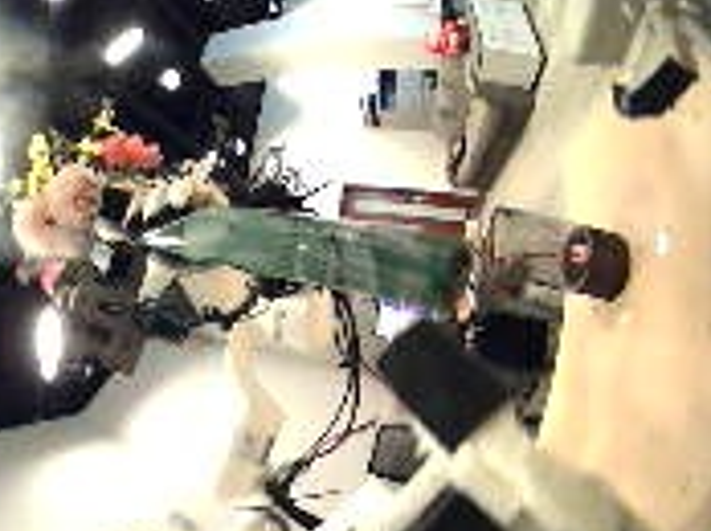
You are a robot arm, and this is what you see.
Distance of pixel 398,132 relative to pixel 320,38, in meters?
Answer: 1.79m
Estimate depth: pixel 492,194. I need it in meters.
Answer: 3.75m
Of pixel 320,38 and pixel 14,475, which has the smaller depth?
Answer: pixel 14,475
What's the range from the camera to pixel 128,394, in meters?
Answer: 2.24m
